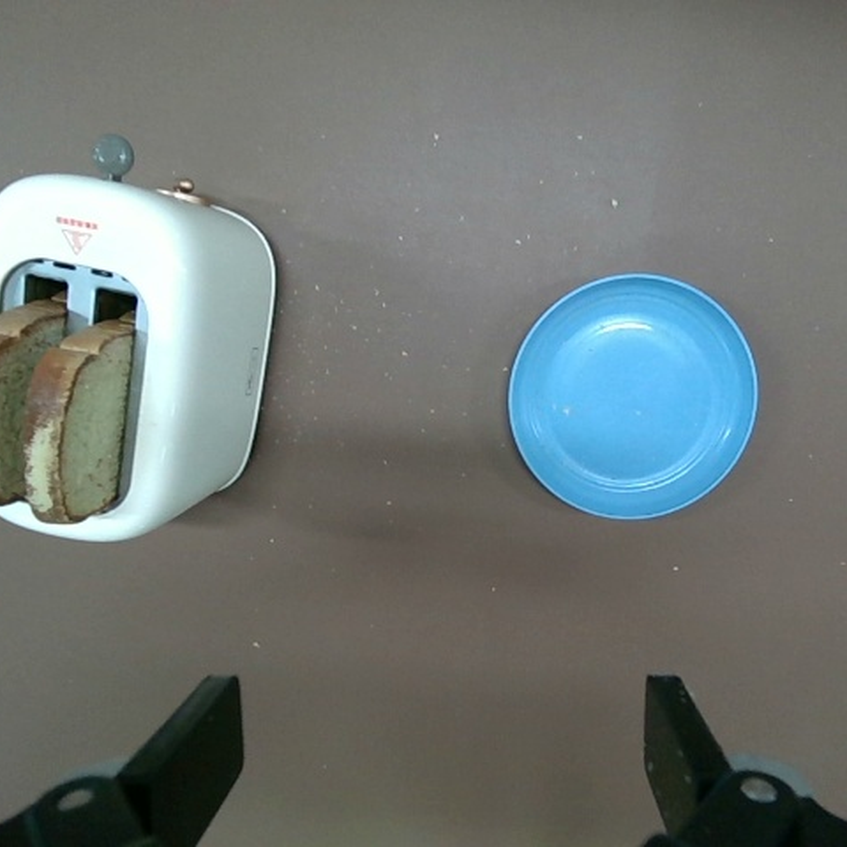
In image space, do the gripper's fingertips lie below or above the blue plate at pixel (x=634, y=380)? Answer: below
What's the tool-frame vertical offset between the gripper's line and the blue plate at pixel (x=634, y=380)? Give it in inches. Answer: up 2.7 inches
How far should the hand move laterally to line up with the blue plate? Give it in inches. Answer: right 5.1 inches
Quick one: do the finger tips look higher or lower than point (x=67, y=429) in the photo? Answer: lower
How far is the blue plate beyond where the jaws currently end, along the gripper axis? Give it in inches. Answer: 16.0 inches
